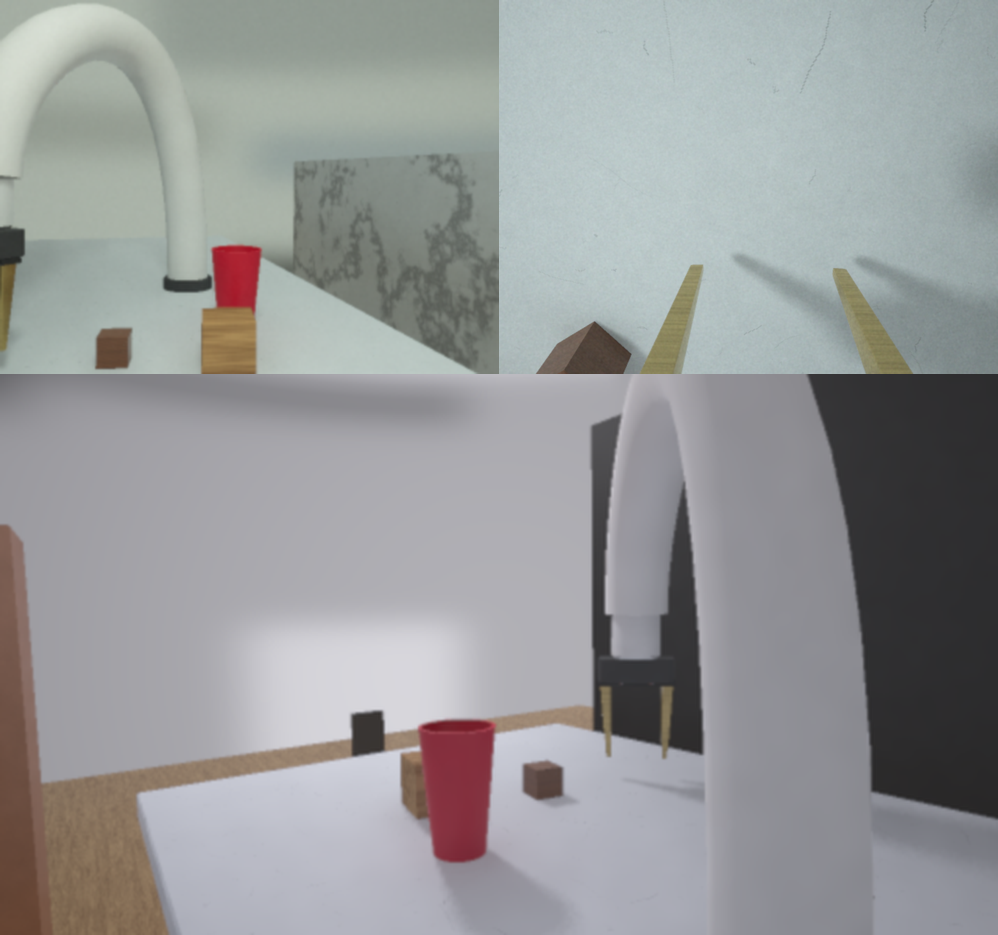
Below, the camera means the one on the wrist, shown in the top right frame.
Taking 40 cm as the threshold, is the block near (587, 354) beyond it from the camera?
no

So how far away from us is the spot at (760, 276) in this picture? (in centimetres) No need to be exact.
It's about 17 cm away.

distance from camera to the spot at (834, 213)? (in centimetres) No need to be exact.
Depth: 16 cm.

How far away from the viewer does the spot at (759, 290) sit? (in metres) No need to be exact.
About 0.18 m.

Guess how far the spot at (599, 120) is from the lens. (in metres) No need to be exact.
Approximately 0.14 m.

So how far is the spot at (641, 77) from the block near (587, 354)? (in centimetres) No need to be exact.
About 16 cm, straight-line.

